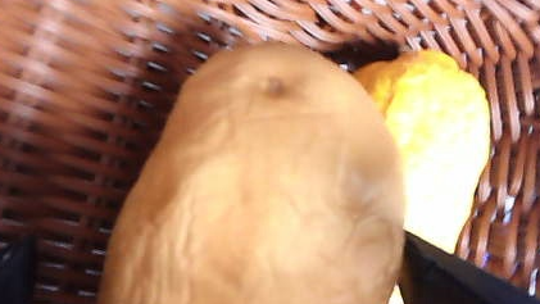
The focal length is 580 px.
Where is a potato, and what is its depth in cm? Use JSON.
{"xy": [254, 258], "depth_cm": 10.0}
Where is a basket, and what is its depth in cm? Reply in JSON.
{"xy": [12, 1], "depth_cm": 14.7}
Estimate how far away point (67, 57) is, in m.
0.156
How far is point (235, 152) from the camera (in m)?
0.106
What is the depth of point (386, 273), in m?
0.108
